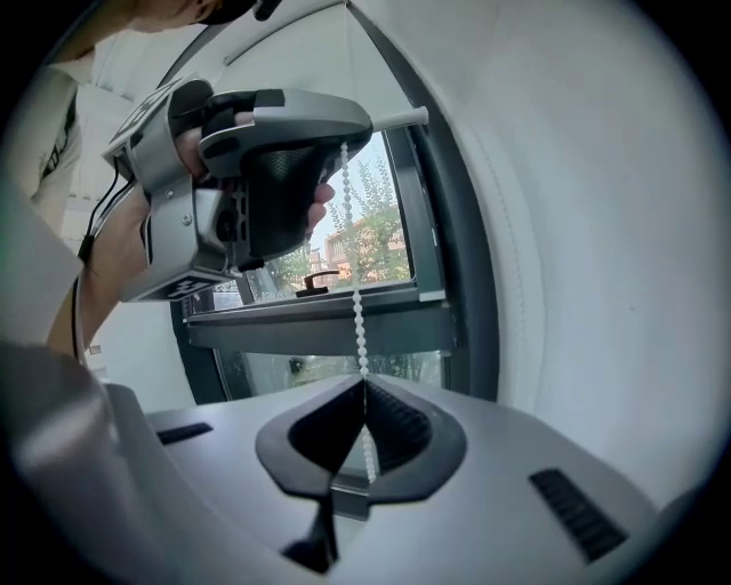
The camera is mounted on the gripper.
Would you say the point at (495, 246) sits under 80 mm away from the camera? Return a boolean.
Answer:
false
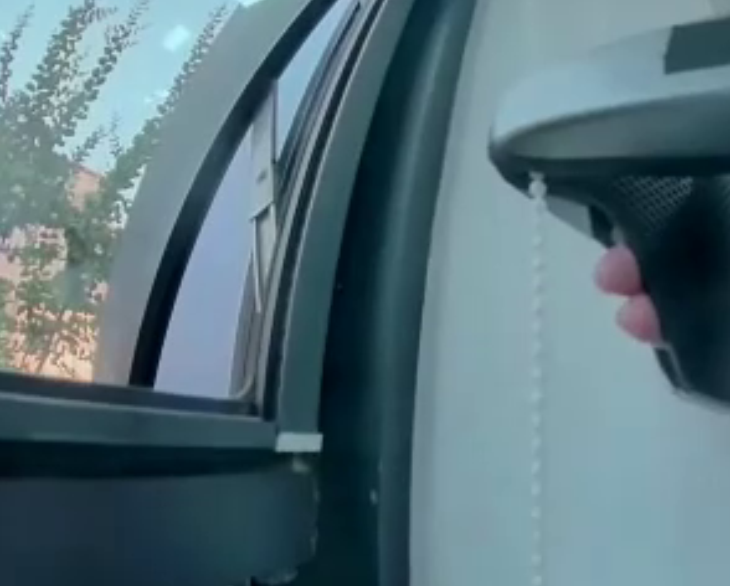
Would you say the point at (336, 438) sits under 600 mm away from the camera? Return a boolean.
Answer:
true
